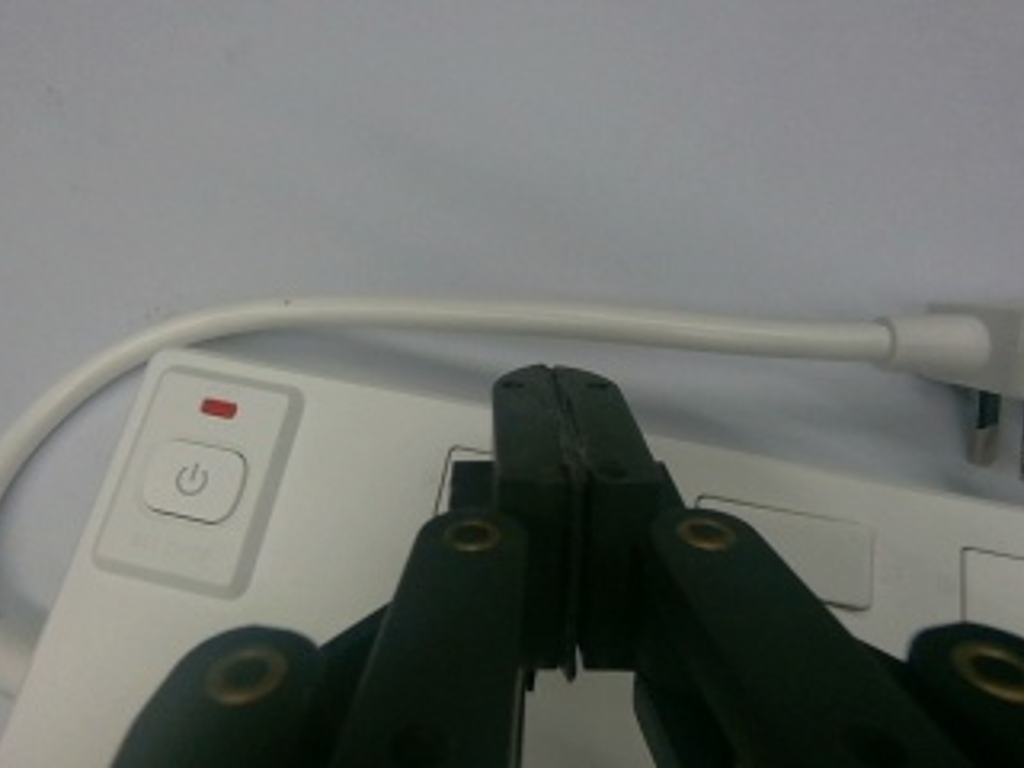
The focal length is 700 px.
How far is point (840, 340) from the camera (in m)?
0.129
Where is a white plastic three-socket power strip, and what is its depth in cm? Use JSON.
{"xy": [270, 494], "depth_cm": 12.4}
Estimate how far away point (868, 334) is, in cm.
12.9
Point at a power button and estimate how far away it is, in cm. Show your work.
Position in the image: (193, 472)
Endpoints: (187, 515), (201, 446)
Span in pixels = sqrt((201 - 187)^2 + (515 - 446)^2) = 70 px
Physical span ≈ 1.2 cm
Depth = focal length * physical span / span in pixels = 700 * 1.2 / 70 = 12.0 cm
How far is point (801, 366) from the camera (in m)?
0.154
